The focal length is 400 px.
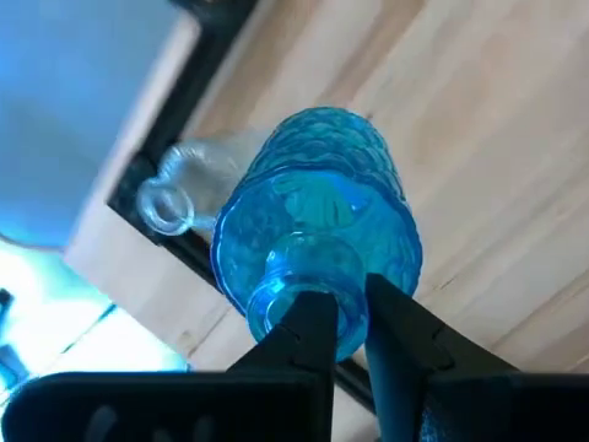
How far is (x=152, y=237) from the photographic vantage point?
350 mm

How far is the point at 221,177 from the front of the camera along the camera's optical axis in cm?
23.2

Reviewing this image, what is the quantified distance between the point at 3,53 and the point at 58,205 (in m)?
0.498

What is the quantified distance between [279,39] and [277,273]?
0.240 m

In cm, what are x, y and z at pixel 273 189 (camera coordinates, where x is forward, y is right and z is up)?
(11.3, -0.6, 0.9)

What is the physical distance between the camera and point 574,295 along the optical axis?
28.6 cm

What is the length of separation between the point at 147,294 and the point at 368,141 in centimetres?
31.7

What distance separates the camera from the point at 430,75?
26.8 centimetres

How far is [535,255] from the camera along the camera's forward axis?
28.5 cm

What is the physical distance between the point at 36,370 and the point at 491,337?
2099 mm

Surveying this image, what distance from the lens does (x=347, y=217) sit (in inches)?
4.36

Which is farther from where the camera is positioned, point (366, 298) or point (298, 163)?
point (298, 163)

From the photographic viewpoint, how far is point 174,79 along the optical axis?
0.303m

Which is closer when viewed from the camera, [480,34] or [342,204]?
[342,204]

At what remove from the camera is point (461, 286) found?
12.19 inches

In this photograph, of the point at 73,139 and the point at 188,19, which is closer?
the point at 188,19

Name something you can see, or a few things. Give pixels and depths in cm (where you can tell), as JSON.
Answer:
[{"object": "blue vase", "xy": [320, 240], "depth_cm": 10.5}, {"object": "clear vase", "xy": [185, 198]}]

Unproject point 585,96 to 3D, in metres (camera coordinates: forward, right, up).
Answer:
(0.244, 0.188, 0.080)
